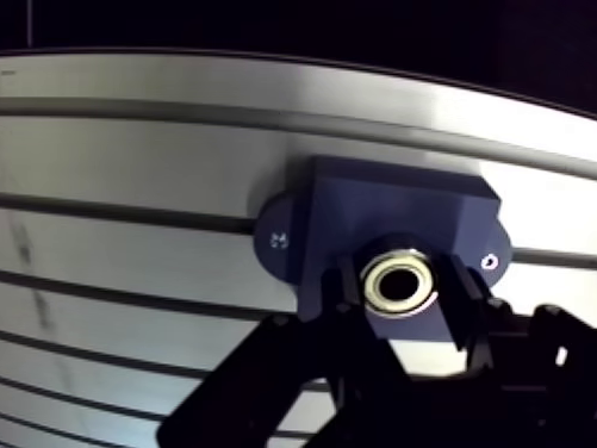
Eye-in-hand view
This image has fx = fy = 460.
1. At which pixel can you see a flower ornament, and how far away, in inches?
I can't answer that: there isn't a flower ornament in the photo.
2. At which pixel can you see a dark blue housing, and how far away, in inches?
(395, 221), 7 in
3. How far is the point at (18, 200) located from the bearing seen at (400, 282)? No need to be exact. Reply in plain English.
The segment joining the point at (18, 200) and the bearing seen at (400, 282) has a length of 8 in.
